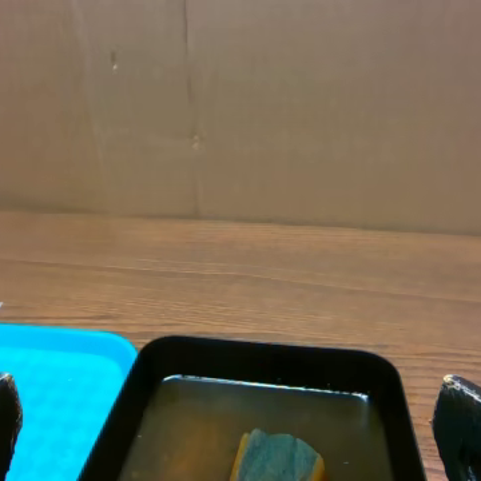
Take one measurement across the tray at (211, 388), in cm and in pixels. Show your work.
Physical size ≈ 19.2 cm
Opposite edges: (112, 408), (406, 408)
Size in the image = 406 - 112 = 294 px
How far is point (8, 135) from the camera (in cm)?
65.1
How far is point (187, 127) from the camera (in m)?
0.59
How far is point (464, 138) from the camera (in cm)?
51.9
